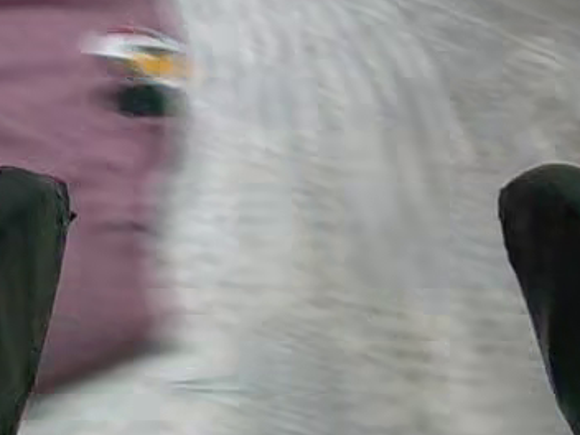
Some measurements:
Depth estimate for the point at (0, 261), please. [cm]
The point at (0, 261) sits about 7.3 cm away.
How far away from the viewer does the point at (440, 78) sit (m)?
The depth is 0.611 m.
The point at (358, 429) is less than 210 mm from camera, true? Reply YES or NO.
NO
